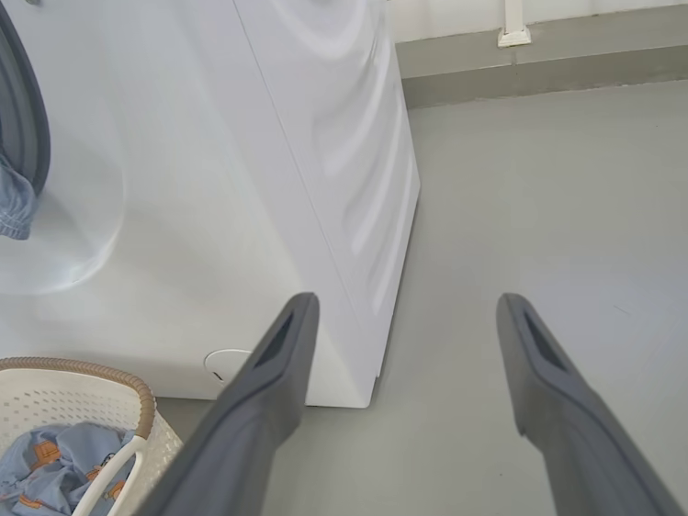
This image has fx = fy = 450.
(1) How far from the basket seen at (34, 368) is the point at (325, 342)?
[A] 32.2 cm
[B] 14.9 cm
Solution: [A] 32.2 cm
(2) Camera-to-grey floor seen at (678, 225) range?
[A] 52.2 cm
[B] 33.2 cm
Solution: [A] 52.2 cm
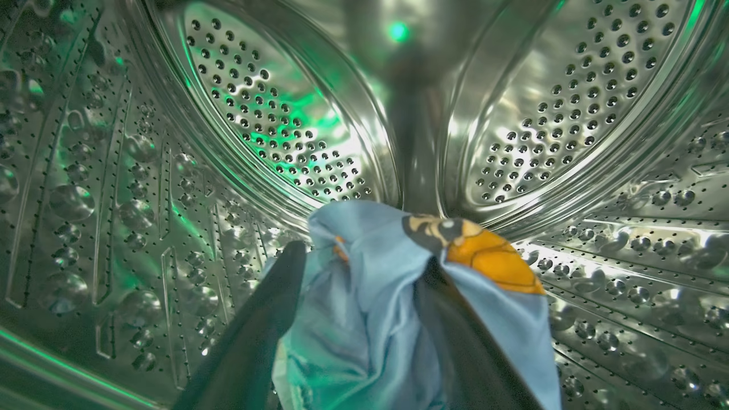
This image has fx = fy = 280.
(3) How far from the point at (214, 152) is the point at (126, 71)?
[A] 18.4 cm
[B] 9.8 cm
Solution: [B] 9.8 cm
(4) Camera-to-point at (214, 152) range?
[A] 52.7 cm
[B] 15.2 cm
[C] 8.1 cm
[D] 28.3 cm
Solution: [D] 28.3 cm
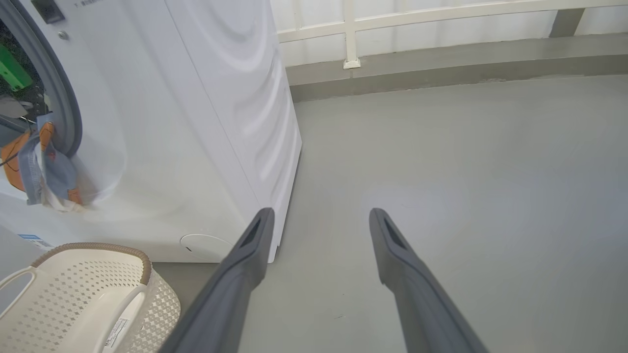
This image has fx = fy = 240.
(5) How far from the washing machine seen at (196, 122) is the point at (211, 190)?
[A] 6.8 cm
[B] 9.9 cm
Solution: [B] 9.9 cm
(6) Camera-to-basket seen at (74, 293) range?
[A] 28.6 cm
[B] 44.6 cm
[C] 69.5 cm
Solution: [B] 44.6 cm
